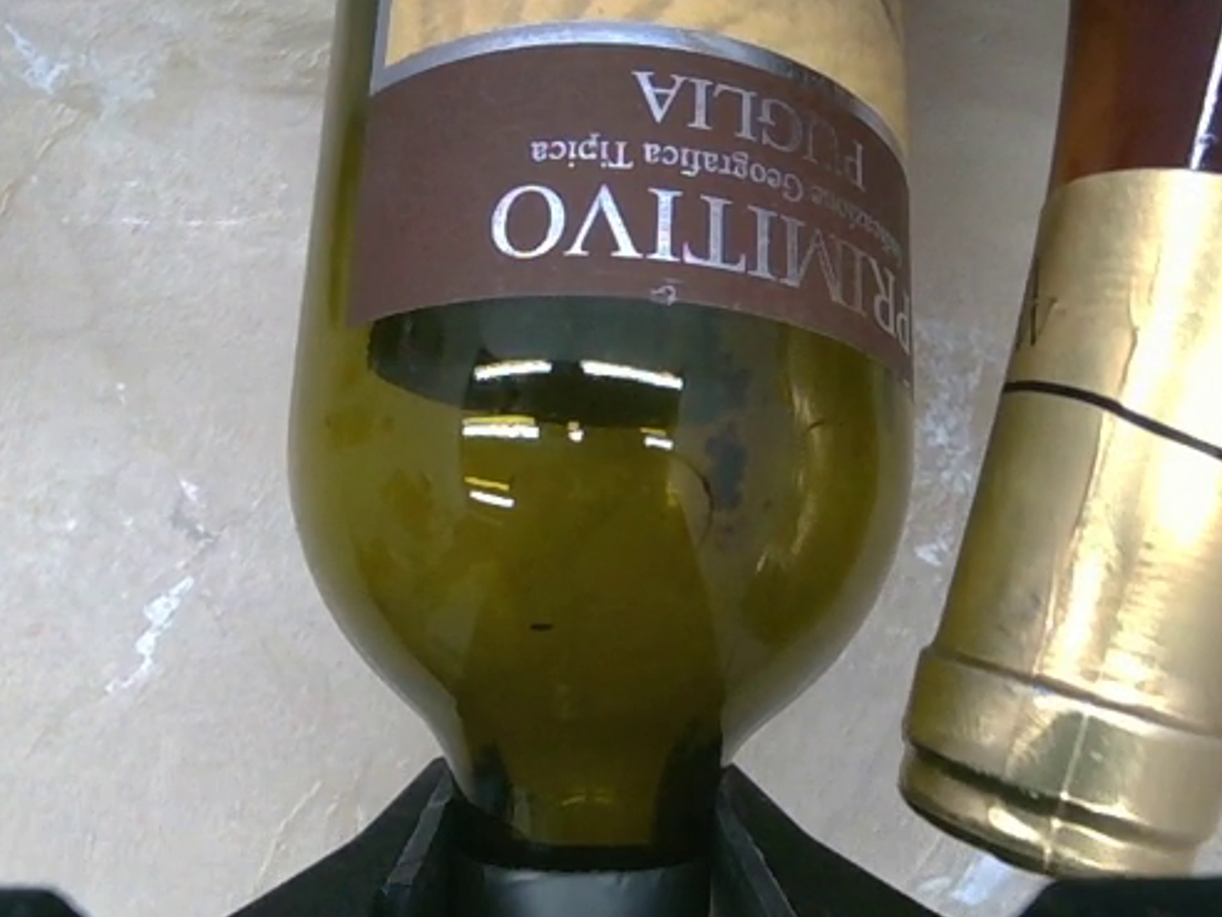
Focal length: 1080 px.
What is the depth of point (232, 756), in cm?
23.5
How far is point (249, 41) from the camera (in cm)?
24.8
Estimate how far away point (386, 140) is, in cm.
11.1
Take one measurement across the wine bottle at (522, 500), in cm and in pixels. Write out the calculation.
True span ≈ 6.6 cm
Edges: (294, 500), (902, 500)
Span in pixels = 902 − 294 = 608 px
